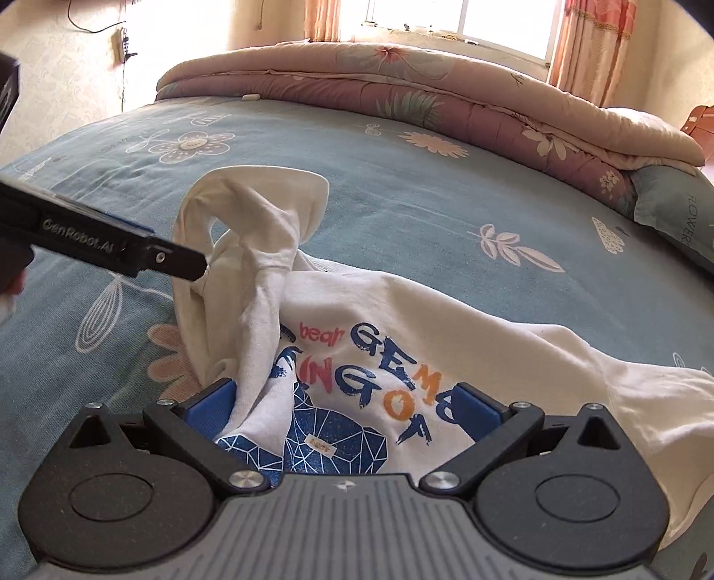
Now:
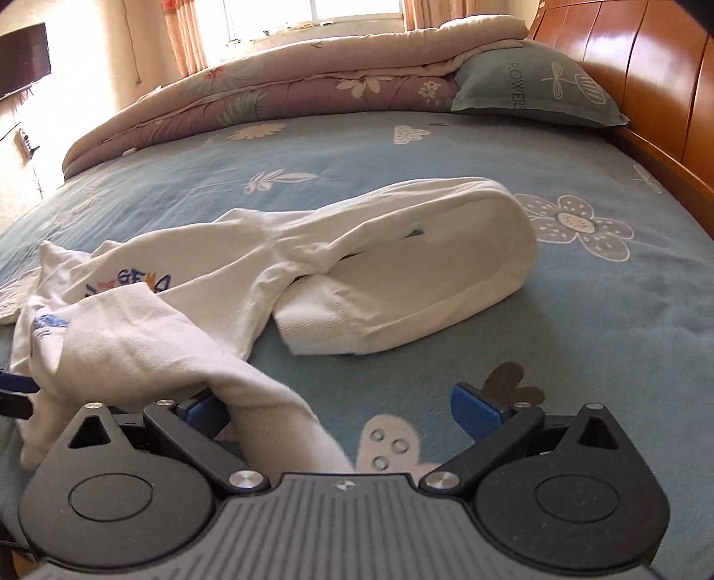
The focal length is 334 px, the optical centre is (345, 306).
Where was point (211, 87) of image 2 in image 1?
[380, 66]
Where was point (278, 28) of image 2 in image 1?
[419, 28]
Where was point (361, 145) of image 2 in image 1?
[577, 235]
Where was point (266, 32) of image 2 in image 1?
[406, 27]
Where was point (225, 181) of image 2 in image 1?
[438, 213]
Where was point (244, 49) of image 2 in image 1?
[378, 35]
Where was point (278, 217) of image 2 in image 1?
[605, 365]
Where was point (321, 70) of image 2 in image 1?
[511, 106]
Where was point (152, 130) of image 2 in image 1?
[288, 84]
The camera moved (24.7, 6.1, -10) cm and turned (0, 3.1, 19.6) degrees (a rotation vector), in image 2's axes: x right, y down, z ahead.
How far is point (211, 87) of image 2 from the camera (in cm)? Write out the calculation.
In image 1: (380, 66)
Lens distortion: too large to triangulate
Depth by eye ≈ 79.0 cm
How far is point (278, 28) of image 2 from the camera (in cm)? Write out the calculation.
In image 1: (419, 28)
Lens distortion: too large to triangulate
Depth by eye ≈ 181.6 cm
